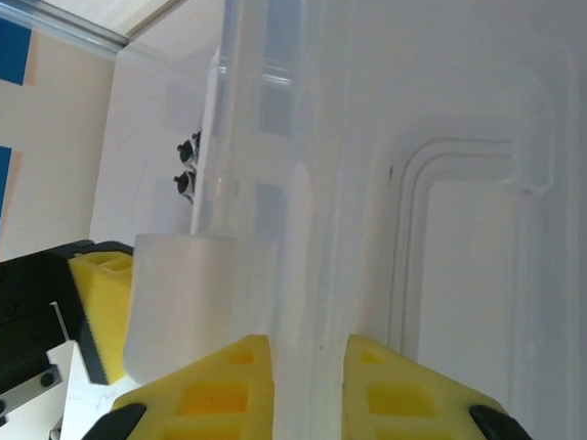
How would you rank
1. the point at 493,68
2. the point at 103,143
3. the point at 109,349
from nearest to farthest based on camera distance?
the point at 109,349
the point at 493,68
the point at 103,143

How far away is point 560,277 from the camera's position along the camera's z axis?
0.621 ft

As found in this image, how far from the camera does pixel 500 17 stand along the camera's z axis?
0.229 meters

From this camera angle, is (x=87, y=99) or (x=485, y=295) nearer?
(x=485, y=295)

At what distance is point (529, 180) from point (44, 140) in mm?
759

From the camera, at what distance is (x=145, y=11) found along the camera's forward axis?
641 millimetres

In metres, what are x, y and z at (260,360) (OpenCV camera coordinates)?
(-0.006, 0.028, 0.079)

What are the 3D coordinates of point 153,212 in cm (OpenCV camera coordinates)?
(-18.7, -1.0, 53.9)

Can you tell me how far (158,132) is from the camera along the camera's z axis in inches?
22.09

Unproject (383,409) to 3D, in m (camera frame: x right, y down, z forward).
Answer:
(0.016, 0.033, 0.069)

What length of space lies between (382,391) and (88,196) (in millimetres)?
798

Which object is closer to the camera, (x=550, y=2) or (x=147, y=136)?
(x=550, y=2)

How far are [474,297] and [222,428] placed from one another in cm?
19.3

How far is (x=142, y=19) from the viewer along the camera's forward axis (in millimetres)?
670

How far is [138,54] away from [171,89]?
6.72 inches

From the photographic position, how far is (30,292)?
17.1 cm

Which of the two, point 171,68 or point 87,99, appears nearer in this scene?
point 171,68

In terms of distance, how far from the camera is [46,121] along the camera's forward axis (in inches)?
27.85

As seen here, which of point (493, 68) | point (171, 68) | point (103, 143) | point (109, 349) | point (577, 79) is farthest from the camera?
point (103, 143)

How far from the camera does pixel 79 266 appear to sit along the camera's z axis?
0.168 meters

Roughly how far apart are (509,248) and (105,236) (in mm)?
627

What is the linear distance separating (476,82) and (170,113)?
1.369 feet

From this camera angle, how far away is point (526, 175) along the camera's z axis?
0.679 feet
